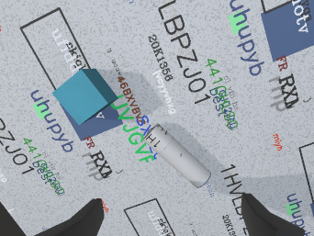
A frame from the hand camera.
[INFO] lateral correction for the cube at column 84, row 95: left
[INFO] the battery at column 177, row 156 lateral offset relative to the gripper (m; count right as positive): 0.004
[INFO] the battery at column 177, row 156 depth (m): 0.213
